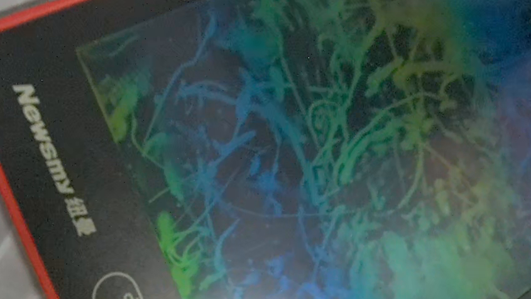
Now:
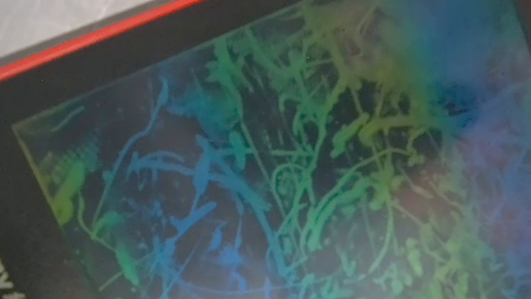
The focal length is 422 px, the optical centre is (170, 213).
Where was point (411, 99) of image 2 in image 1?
[445, 46]
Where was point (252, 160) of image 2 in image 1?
[291, 94]
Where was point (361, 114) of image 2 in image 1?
[395, 57]
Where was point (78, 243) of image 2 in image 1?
[131, 159]
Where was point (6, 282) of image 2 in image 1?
[68, 187]
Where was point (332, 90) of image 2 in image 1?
[368, 33]
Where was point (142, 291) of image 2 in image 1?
[186, 207]
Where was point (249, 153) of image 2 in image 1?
[288, 88]
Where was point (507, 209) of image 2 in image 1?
out of view
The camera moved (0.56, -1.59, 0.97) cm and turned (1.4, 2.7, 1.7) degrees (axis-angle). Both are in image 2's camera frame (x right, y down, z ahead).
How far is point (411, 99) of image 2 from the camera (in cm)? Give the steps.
Match in image 1: (445, 46)
Lens distortion: small, but non-square pixels can throw off triangulation
Depth ~ 12.9 cm
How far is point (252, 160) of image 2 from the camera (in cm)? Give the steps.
Match in image 1: (291, 94)
Lens distortion: small, but non-square pixels can throw off triangulation
Depth ~ 11.1 cm
